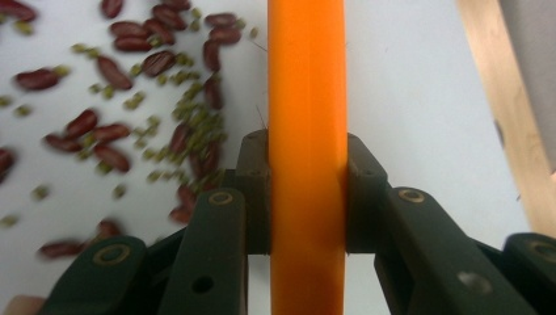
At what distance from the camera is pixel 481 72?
27.1 centimetres

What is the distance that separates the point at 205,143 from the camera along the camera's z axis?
147 mm

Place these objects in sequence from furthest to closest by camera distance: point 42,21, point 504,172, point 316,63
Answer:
point 504,172, point 42,21, point 316,63

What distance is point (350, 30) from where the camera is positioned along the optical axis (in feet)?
0.615

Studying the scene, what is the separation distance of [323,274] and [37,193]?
12.3cm

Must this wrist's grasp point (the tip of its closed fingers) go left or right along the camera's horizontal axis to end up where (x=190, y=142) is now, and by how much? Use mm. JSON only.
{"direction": "left", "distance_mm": 53}

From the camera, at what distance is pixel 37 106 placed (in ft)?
0.390

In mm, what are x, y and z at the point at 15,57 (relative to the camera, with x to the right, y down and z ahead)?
(-107, -41, 116)

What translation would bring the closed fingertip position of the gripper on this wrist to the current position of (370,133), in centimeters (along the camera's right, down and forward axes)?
(5.4, -2.3, 8.1)

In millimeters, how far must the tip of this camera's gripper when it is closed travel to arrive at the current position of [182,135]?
66

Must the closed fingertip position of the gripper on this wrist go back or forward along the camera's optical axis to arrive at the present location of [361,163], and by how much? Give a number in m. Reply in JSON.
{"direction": "back", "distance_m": 0.042}

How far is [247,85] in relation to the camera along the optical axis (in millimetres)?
157

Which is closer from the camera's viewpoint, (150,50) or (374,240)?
(374,240)

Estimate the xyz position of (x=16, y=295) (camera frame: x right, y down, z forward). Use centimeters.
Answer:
(-10.6, 5.6, 11.6)

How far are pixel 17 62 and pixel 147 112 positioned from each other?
0.052 m

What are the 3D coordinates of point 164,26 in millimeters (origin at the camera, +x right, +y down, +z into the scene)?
(-55, -64, 139)

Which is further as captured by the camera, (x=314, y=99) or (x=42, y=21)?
(x=42, y=21)

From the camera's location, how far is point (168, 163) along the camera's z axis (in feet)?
0.459

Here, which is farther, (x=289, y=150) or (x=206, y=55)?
(x=206, y=55)

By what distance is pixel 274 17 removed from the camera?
0.219 ft

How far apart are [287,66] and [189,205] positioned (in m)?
0.102

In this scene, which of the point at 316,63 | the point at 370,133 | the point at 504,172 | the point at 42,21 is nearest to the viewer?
the point at 316,63

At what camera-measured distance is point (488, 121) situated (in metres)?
0.251

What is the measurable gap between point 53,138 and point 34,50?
1.47 inches

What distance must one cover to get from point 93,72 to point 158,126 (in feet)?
0.117

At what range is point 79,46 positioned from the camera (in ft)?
0.409

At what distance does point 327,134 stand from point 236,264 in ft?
0.115
